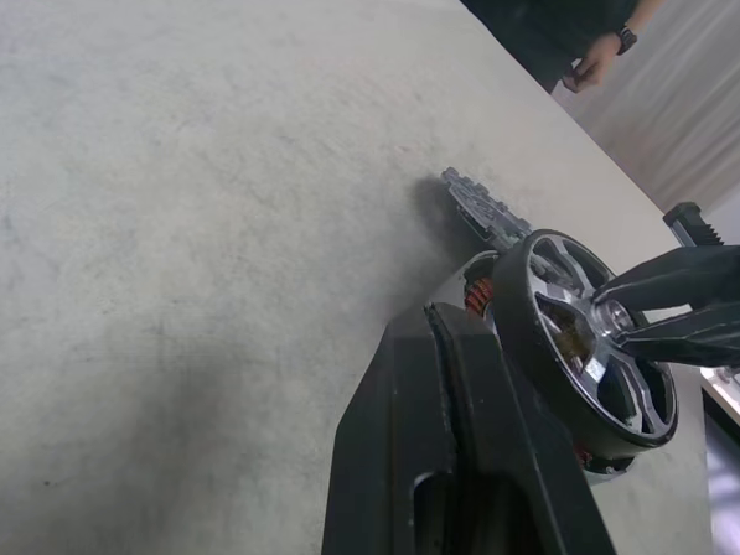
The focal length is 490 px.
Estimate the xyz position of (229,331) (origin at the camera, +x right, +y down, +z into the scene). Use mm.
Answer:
(-37, 14, 131)

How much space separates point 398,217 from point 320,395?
101 millimetres

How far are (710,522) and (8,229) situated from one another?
295 millimetres

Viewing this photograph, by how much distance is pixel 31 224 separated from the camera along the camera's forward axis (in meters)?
0.12

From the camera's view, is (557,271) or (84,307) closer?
(84,307)

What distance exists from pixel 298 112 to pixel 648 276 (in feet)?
0.56

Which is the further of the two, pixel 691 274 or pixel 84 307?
pixel 691 274

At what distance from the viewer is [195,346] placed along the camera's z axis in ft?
0.40

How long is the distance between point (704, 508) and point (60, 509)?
26.4cm

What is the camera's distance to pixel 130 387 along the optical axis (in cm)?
10.7

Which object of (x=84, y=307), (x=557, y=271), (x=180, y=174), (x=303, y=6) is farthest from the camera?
(x=303, y=6)

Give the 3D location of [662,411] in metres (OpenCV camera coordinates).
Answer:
(0.110, 0.051, 0.181)

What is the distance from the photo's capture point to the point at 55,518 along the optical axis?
0.09 meters

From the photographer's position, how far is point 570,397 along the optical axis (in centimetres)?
15.7

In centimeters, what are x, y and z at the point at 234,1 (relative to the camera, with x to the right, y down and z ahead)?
(-6.9, -14.1, 24.6)

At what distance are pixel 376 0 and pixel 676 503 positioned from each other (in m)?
0.38

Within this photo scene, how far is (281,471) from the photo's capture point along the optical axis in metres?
0.12

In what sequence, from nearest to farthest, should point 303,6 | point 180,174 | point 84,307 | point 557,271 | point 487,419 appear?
point 487,419 → point 84,307 → point 180,174 → point 557,271 → point 303,6

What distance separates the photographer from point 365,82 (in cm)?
28.0

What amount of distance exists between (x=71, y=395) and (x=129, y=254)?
0.04 meters

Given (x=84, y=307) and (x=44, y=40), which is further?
(x=44, y=40)

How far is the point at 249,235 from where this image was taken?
0.15 meters

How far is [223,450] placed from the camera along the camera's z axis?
0.362 ft
